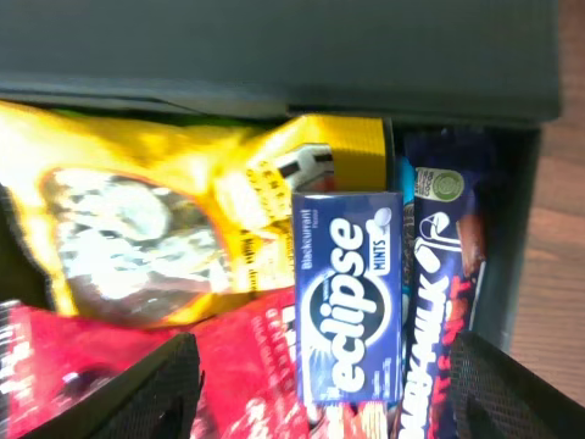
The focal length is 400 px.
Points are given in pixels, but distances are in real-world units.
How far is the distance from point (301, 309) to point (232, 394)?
0.04m

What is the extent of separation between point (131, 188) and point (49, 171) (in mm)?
29

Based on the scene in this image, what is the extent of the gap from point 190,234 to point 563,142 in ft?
0.58

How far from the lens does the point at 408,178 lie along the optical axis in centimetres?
13.5

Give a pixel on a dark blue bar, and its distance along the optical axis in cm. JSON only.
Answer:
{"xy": [440, 281], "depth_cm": 12.9}

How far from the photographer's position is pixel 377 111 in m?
0.12

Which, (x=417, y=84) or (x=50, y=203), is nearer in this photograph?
(x=417, y=84)

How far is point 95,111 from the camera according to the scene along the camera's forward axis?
0.15 metres

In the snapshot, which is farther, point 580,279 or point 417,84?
point 580,279

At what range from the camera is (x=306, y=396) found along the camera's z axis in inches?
5.49

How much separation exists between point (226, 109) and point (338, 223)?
0.183 feet

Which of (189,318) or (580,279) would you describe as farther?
(580,279)

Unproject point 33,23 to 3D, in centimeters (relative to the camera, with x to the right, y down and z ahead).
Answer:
(-8.4, -6.4, 13.3)

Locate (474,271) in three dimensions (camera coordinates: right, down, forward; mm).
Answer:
(61, 17, 129)

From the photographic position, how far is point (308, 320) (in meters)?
0.14

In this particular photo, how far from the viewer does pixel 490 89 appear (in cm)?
10.9

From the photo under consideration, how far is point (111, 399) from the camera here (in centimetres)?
6.7

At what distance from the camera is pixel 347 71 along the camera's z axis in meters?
0.12
